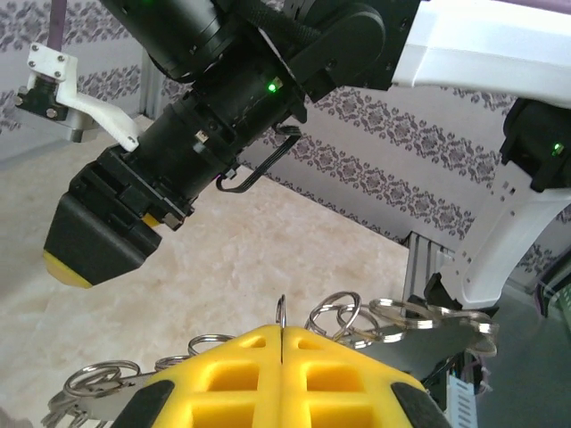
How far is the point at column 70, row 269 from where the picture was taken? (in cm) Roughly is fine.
Estimated at 21 cm.

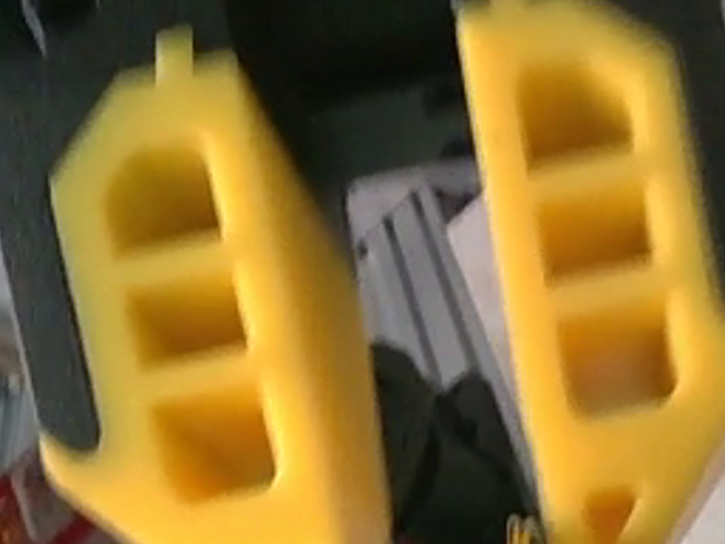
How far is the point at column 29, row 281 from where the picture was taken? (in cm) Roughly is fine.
Estimated at 11 cm.

